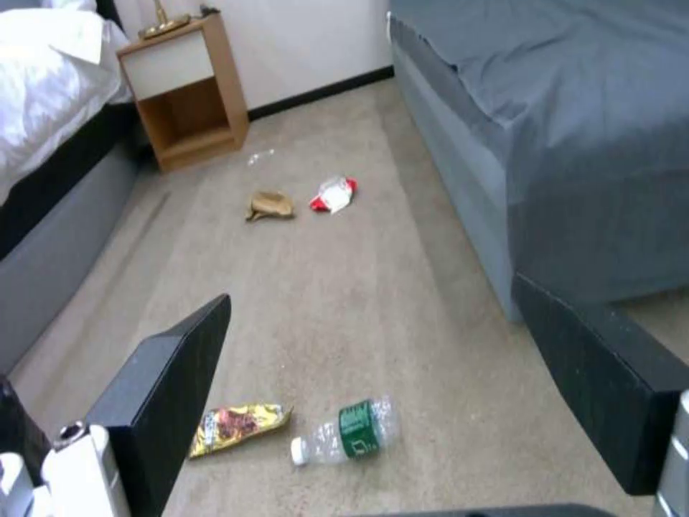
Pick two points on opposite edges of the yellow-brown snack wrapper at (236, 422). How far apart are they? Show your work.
Real span ~ 6.1 cm
Opposite edges: (232, 407), (242, 440)
Apparent span = sqrt((242 - 232)**2 + (440 - 407)**2) = 34 px
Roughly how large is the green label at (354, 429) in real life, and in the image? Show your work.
Real span ~ 5.1 cm
Opposite edges: (340, 432), (373, 426)
Apparent span = sqrt((373 - 340)**2 + (432 - 426)**2) = 34 px
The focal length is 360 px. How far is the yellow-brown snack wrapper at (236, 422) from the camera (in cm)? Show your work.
Depth = focal length * real span / apparent span = 360 * 6.1 / 34 = 64.6 cm
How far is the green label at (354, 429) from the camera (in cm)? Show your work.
Depth = focal length * real span / apparent span = 360 * 5.1 / 34 = 54.0 cm
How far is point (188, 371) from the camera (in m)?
0.089
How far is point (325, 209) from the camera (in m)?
1.140
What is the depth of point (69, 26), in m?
1.228
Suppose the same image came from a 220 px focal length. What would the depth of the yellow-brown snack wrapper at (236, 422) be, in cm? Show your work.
Depth = focal length * real span / apparent span = 220 * 6.1 / 34 = 39.5 cm
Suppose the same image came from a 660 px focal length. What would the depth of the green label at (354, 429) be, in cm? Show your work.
Depth = focal length * real span / apparent span = 660 * 5.1 / 34 = 99.0 cm
